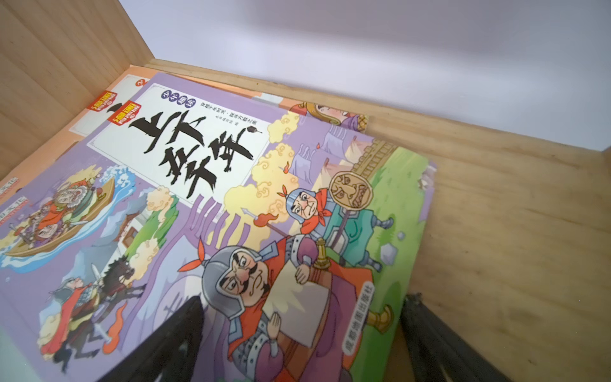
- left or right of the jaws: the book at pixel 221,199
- Left.
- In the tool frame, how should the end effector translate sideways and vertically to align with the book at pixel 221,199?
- Left 0.044 m and up 0.030 m.
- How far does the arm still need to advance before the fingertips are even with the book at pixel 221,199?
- About 0.039 m.
